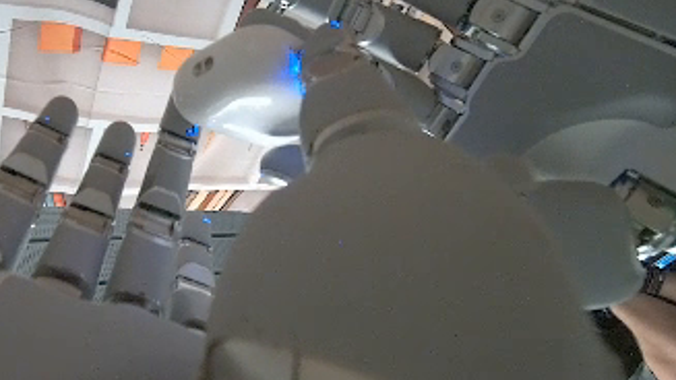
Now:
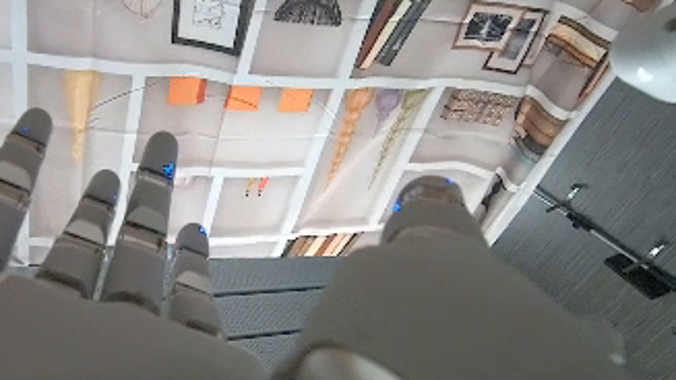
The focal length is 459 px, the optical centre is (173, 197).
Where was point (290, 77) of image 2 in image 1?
[170, 35]
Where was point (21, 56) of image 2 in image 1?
out of view
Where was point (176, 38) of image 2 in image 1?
out of view
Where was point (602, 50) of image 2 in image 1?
hidden
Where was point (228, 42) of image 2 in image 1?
out of view
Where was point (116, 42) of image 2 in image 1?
out of view
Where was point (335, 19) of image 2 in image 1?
out of view
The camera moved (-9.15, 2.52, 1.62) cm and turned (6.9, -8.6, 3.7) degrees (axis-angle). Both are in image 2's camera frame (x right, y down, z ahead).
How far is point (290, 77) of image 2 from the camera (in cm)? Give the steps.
In image 1: (170, 35)
Lens distortion: small, but non-square pixels can throw off triangulation
Depth ≈ 71.4 cm
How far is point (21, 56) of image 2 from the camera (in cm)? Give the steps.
In image 1: out of view, so can't triangulate
Depth ≈ 58.6 cm
